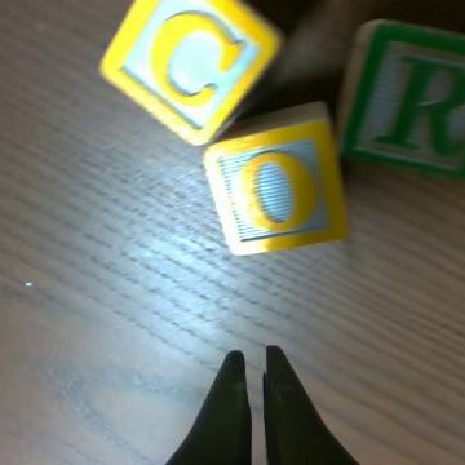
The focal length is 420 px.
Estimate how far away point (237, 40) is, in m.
0.088
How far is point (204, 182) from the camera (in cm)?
13.4
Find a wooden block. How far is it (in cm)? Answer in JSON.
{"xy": [274, 176], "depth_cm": 9.9}
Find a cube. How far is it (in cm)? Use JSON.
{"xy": [432, 78], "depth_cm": 8.5}
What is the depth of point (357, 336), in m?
0.148
